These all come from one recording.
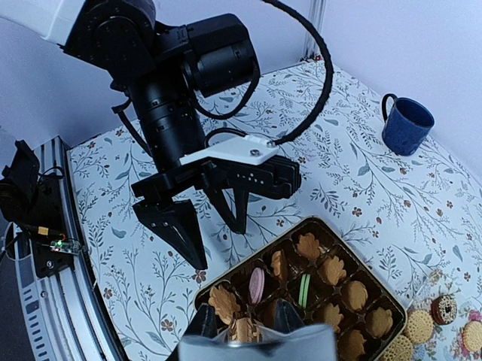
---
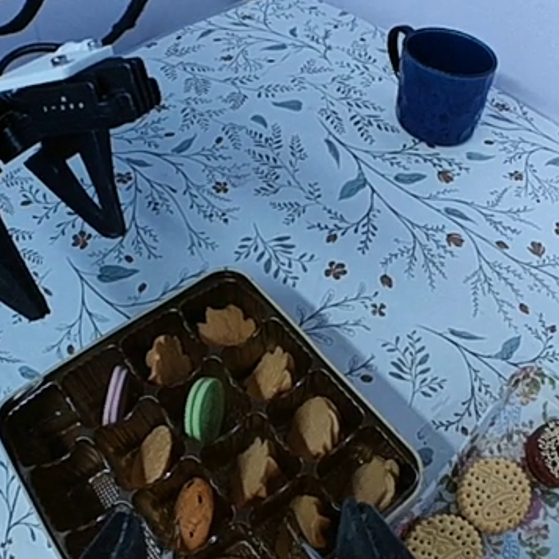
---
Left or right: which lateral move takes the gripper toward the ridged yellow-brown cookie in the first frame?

right

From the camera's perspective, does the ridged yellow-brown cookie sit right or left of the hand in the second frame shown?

right

